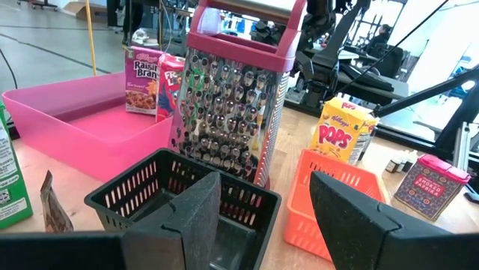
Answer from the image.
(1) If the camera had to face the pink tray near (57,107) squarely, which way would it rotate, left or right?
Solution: left
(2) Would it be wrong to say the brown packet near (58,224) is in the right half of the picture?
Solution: yes
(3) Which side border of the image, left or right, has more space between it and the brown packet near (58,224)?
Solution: right
